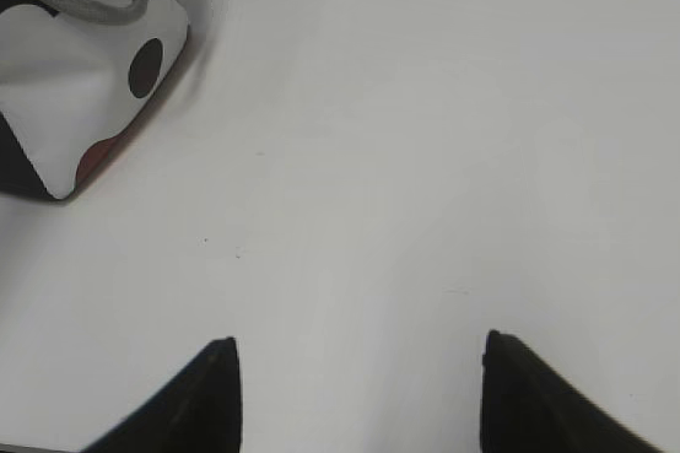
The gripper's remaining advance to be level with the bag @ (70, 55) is 0.322 m.
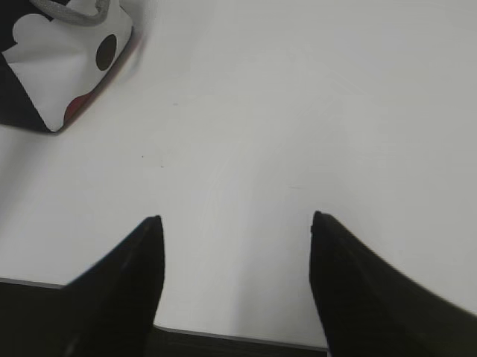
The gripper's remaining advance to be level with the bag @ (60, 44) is 0.322 m.
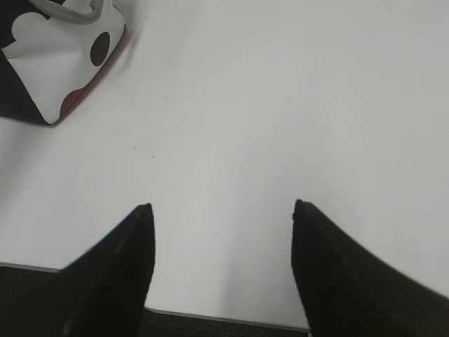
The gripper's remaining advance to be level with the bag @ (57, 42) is 0.322 m.
